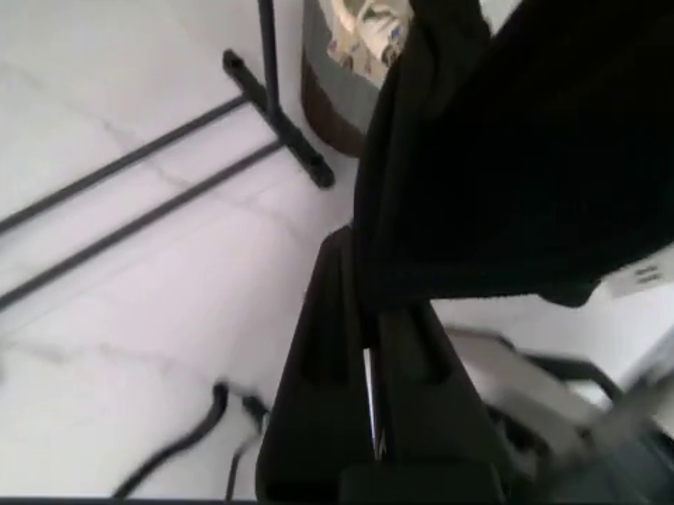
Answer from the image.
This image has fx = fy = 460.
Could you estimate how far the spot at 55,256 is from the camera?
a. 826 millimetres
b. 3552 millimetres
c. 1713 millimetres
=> a
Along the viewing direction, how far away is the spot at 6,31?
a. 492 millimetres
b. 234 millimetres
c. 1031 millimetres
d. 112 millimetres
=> c
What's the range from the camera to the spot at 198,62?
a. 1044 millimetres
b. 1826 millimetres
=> a
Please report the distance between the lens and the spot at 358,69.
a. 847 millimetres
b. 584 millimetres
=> b
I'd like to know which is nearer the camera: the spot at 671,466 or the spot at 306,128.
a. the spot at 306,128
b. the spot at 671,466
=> b
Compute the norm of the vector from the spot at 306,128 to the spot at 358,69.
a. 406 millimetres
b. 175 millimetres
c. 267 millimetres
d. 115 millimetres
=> a
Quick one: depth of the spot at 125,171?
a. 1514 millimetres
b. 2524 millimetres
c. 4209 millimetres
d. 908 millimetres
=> d
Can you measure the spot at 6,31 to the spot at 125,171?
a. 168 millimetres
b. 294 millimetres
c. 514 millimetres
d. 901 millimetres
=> c
